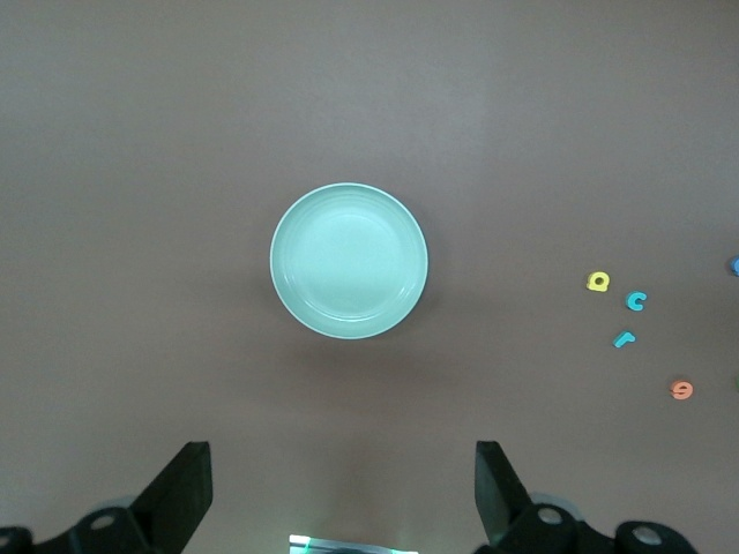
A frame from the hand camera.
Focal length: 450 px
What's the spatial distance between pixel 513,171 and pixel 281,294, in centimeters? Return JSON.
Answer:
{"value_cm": 33.0}
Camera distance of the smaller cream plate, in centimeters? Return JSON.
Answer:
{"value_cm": null}
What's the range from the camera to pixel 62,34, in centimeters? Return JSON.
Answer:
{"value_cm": 54.0}
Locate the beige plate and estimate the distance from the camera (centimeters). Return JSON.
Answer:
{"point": null, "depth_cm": null}
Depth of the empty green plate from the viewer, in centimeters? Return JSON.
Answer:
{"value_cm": 58.3}
